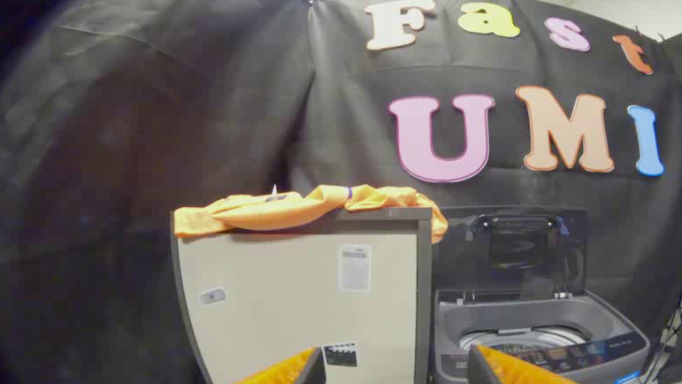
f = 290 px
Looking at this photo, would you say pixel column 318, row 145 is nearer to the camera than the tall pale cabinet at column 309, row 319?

no

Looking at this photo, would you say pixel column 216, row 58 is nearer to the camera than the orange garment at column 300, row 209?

no

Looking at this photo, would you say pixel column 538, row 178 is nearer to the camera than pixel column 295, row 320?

no

